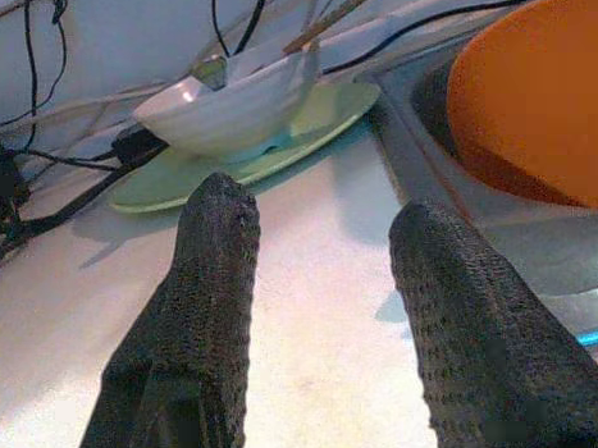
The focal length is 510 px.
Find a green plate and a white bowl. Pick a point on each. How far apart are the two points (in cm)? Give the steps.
Green plate: at (159, 186), depth ≈ 41.1 cm
White bowl: at (231, 124), depth ≈ 35.4 cm
Offset in the image plane ≈ 7.5 cm
Depth offset = 41.1 − 35.4 = 5.7 cm
Total distance = √(offset in the image plane² + depth offset²) = √(7.5² + 5.7²) = 9.4 cm
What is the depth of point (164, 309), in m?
0.07
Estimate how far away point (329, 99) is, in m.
0.43
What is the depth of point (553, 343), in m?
0.06
